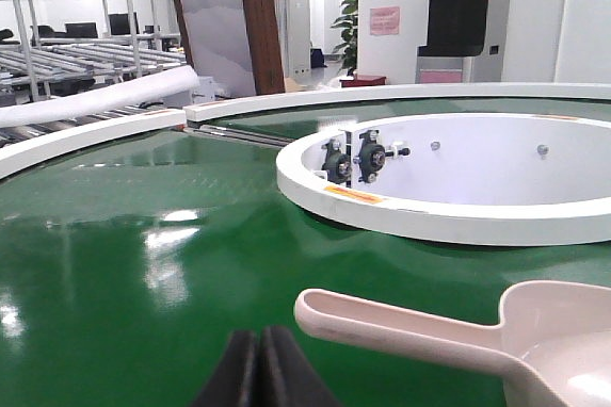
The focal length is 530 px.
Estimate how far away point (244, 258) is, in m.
0.576
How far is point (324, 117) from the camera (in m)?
1.375
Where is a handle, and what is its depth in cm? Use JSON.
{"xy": [327, 314], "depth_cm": 27.9}
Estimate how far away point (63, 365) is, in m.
0.408
